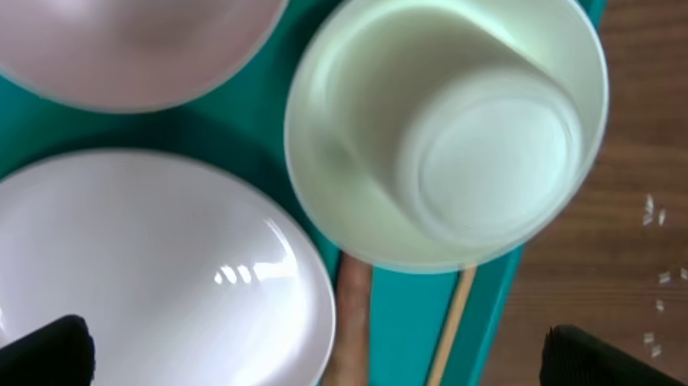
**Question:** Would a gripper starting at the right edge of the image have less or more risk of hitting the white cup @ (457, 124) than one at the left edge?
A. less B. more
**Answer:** B

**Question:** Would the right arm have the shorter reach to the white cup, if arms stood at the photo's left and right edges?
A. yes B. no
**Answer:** A

